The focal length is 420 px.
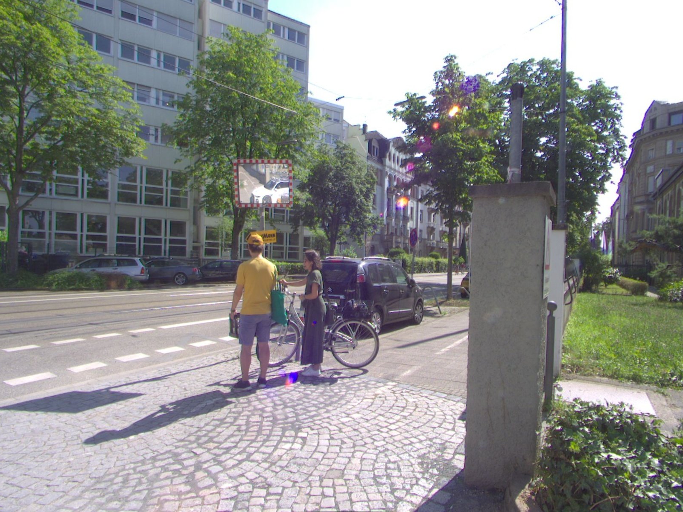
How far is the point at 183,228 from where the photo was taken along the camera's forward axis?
3535 centimetres

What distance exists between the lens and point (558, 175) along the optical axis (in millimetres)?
28598

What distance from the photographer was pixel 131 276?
19.7m

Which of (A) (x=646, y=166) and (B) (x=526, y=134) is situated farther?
(A) (x=646, y=166)

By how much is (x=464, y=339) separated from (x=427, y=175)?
817 centimetres

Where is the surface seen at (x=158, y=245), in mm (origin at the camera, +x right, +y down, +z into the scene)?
(-14016, -724, 32276)

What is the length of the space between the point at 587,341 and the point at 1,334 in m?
10.5

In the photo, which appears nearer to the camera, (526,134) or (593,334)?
(526,134)

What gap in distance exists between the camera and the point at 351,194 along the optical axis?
3656cm

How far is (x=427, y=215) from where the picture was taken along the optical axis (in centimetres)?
7922

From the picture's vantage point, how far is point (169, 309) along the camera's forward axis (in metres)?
12.1

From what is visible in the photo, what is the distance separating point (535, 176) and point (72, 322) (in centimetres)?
2647

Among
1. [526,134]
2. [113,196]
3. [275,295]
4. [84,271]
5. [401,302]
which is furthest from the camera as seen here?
[113,196]

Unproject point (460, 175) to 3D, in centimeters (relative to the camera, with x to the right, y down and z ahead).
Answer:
(434, -282, 1526)

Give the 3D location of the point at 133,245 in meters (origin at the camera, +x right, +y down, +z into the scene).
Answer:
(-15.48, -0.73, 31.37)

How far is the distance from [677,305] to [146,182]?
3254cm

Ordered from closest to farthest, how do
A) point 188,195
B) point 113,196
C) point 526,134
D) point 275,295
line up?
1. point 526,134
2. point 275,295
3. point 113,196
4. point 188,195

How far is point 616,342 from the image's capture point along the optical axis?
23.0ft

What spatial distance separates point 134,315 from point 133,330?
7.72 ft

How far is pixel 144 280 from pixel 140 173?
13.8 m

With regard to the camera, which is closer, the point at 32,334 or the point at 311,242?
the point at 32,334

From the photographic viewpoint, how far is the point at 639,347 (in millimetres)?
6604

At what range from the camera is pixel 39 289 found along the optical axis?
1693 cm
